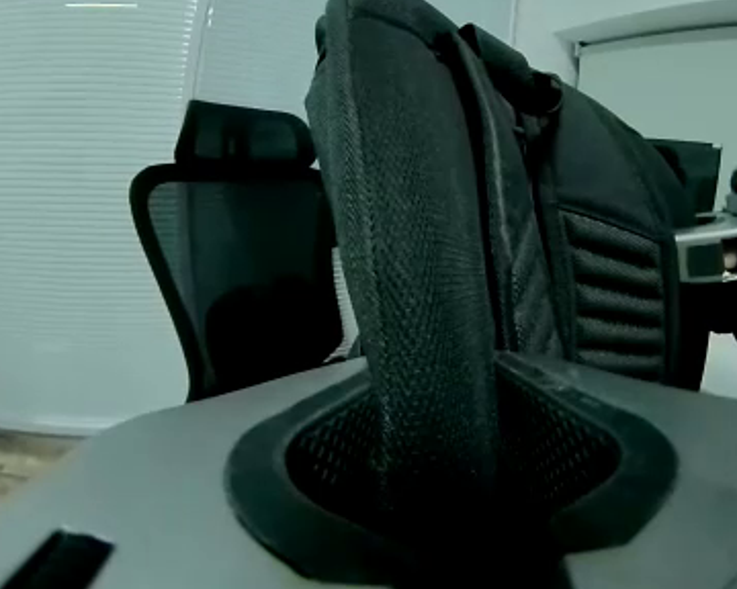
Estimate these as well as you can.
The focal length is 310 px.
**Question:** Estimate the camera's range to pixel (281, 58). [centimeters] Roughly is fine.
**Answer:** 81 centimeters.

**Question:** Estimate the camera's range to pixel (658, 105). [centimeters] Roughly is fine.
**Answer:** 81 centimeters.

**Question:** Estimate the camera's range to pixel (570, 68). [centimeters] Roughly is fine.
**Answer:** 112 centimeters.

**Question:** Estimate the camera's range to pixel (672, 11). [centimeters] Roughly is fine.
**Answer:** 51 centimeters.

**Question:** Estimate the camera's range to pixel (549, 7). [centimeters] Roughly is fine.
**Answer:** 93 centimeters.

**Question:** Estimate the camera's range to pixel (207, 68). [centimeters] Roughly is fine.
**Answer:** 76 centimeters.

